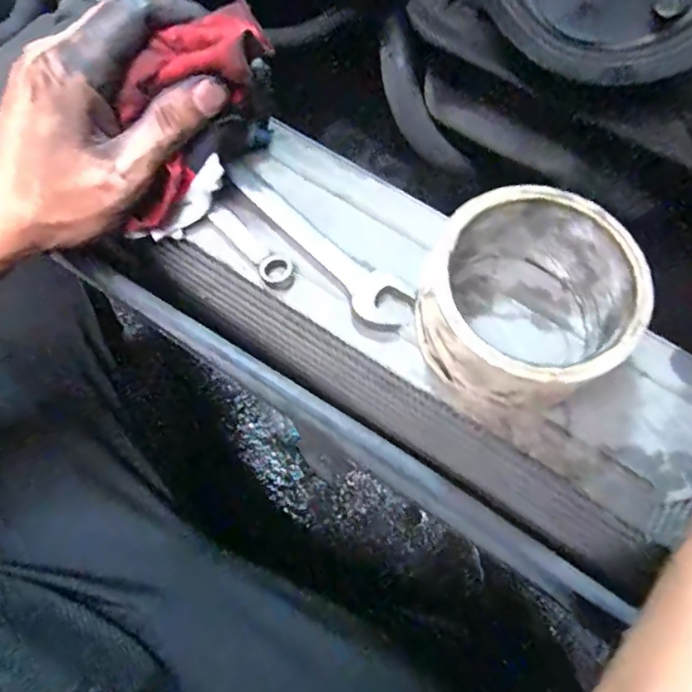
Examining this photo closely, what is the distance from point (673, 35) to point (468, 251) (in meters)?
0.151

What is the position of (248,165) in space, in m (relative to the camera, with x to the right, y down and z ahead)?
(-0.054, -0.100, 0.312)

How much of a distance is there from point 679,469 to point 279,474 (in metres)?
0.579

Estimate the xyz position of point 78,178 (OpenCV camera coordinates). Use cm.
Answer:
(-12.3, -7.7, 25.8)

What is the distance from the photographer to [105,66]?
9.84 inches

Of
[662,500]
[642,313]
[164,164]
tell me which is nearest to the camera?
[642,313]

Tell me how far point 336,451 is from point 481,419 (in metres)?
0.526

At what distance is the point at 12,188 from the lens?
0.852 ft

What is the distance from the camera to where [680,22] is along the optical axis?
0.273 metres

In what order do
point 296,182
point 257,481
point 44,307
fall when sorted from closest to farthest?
point 296,182
point 44,307
point 257,481

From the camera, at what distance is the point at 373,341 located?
277mm

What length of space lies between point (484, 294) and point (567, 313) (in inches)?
1.68

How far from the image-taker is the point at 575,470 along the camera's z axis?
25.0cm

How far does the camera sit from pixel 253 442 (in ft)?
2.545

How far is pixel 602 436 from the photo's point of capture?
0.258 m

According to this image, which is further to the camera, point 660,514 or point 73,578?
point 73,578

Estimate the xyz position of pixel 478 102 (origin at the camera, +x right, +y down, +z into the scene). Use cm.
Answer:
(10.1, -18.6, 42.8)

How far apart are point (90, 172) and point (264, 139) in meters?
0.096

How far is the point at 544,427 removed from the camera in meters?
0.256

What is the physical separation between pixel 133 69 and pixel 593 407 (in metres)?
0.263

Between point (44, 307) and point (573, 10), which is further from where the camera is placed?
point (44, 307)

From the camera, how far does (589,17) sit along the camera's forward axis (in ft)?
0.978

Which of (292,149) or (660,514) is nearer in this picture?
(660,514)
